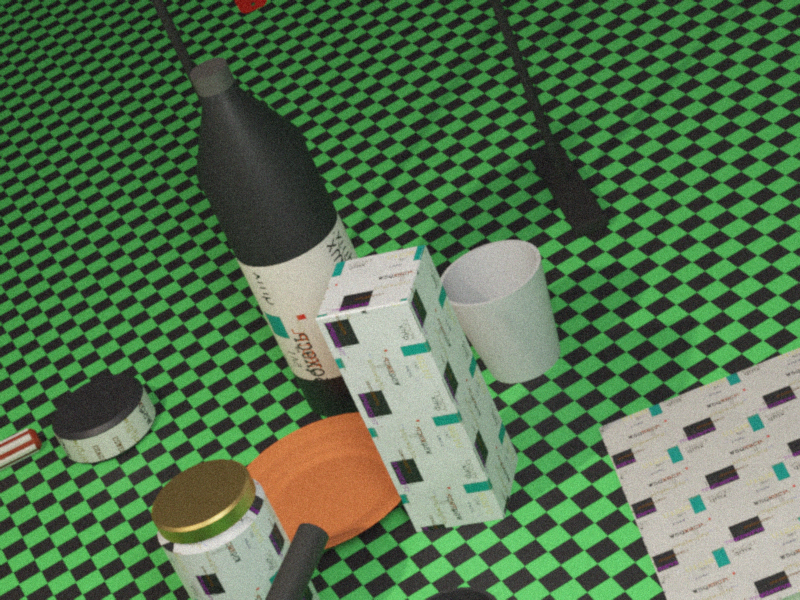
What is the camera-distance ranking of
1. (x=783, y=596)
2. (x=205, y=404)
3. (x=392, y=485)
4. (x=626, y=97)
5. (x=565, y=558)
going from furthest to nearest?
(x=626, y=97) → (x=205, y=404) → (x=392, y=485) → (x=565, y=558) → (x=783, y=596)

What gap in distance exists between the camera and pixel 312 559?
1.43m

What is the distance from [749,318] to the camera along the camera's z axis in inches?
66.88

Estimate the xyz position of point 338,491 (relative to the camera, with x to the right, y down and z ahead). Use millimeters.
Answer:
(-48, 148, 1704)

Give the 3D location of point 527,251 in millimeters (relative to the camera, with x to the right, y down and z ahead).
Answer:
(100, -38, 1735)

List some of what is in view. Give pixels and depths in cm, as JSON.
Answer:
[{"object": "box", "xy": [418, 388], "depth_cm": 154.9}, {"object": "cup", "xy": [510, 319], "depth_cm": 169.7}]

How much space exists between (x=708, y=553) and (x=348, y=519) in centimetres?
31.2

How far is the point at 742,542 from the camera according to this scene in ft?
4.84

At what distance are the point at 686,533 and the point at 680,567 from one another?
0.03 metres

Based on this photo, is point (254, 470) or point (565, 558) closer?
point (565, 558)

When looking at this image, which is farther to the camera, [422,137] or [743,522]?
[422,137]

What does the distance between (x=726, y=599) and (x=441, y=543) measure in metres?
0.26

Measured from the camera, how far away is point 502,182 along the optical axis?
2005 mm

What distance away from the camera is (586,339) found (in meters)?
1.76

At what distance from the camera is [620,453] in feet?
5.25

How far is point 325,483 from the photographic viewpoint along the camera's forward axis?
171.9 cm

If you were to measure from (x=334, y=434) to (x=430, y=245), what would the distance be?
27.2 cm

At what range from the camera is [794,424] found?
1.55 metres
